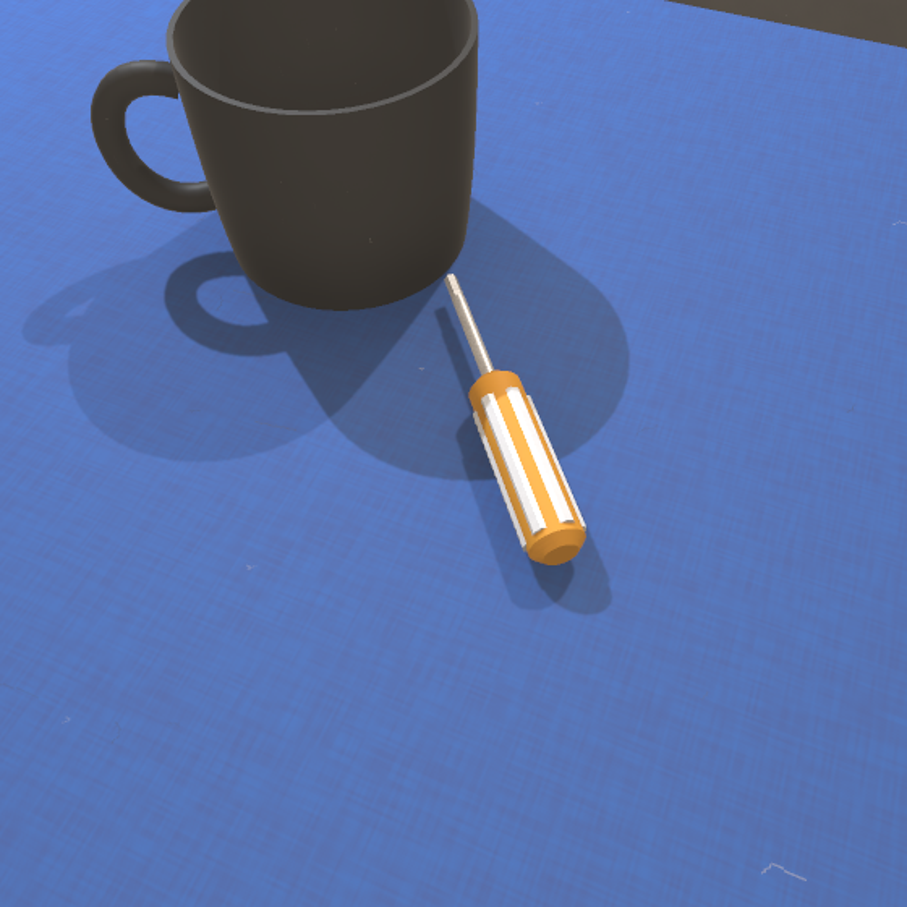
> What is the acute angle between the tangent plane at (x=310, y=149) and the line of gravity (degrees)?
0°
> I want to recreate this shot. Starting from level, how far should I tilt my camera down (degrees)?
55°
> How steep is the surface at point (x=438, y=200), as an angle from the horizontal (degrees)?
88°
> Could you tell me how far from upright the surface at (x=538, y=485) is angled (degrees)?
82°
